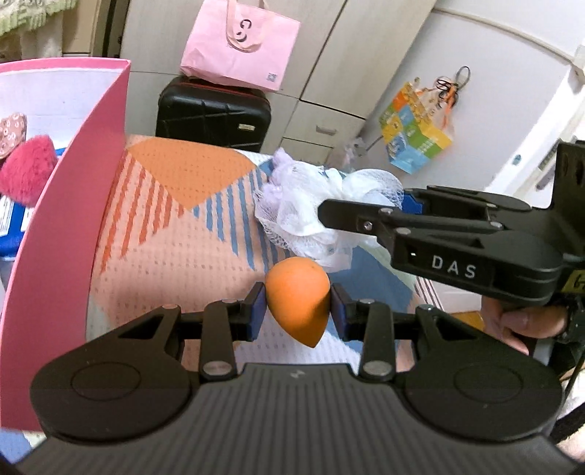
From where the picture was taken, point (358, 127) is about 46 inches away.
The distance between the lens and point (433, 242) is 4 inches.
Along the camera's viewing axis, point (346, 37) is 32 inches out.
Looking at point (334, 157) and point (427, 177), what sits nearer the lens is point (427, 177).
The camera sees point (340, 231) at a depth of 7 inches.
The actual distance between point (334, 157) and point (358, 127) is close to 7 inches.
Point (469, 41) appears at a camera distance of 25 inches.
